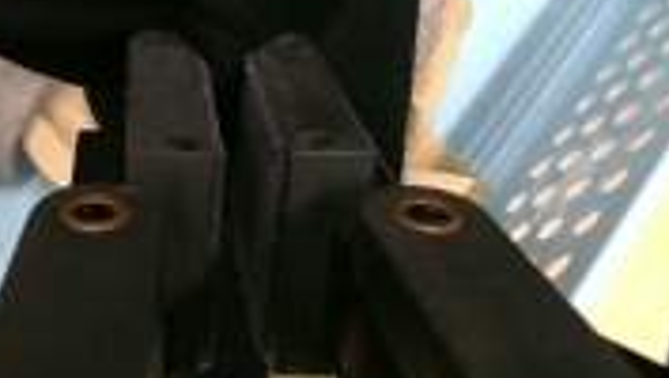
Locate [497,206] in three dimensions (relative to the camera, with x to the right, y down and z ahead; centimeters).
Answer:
(5.3, 0.5, 29.8)

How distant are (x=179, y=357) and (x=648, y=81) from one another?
22.3cm

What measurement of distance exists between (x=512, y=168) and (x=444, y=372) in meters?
0.25

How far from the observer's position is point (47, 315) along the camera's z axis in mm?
61

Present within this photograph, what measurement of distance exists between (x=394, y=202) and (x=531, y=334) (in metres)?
0.02

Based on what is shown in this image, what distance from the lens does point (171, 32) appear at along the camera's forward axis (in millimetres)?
107

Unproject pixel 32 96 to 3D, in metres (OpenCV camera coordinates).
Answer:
(-0.093, -0.028, 0.242)

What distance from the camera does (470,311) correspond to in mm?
68

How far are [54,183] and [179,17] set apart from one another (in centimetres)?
16.0

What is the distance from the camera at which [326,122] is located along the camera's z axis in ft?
0.29

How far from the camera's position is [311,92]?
0.10 metres

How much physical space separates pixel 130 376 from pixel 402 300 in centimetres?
2.5

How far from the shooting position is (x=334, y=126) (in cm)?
8.8

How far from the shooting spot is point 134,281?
0.216ft

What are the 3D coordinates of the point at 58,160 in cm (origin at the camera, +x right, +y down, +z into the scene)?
(-8.6, -0.8, 24.9)

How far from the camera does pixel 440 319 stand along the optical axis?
2.64 inches

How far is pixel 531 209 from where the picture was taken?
0.27 m

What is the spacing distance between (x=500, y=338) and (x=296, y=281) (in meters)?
0.03
